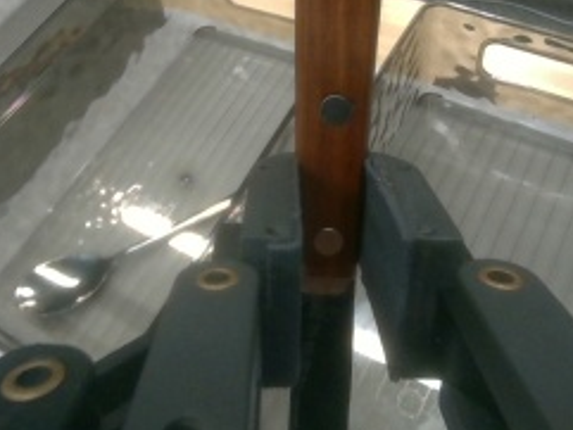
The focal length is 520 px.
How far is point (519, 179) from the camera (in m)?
0.306
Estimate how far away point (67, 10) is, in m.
0.344
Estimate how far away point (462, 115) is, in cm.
33.5
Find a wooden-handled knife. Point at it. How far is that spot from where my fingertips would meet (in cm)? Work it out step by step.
Where the fingertips would meet: at (325, 189), depth ≈ 11.2 cm
Wooden-handled knife: at (341, 53), depth ≈ 8.0 cm
Forward = object depth - fingertip depth = 8.0 - 11.2 = -3.2 cm
Right of the fingertips ≈ 0.0 cm
Down from the fingertips ≈ -2.3 cm
Total distance = √(forward² + right² + down²) = √((-3.2)² + 0.0² + (-2.3)²) = 3.9 cm
